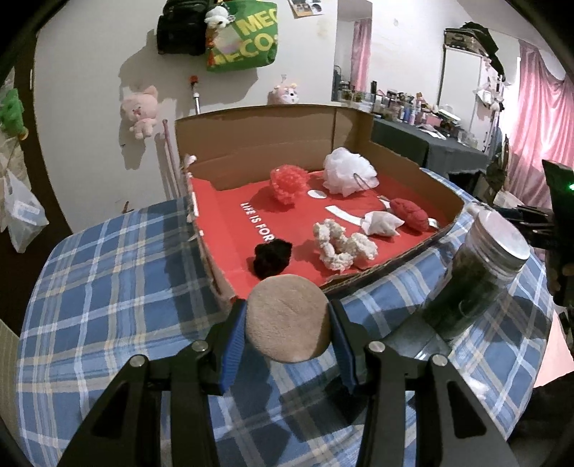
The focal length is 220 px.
If the black puff @ 273,255 were put where the round tan puff @ 287,325 is and the round tan puff @ 287,325 where the black puff @ 273,255 is, would the round tan puff @ 287,325 be moving away from the camera?
Yes
Suppose a person claims the coral pom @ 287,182 is closer to the lens than the round tan puff @ 287,325. Is that person right or wrong?
Wrong
Moving your eyes upward from the bottom of the picture, which do you hit first: the coral pom or the black puff @ 273,255?
The black puff
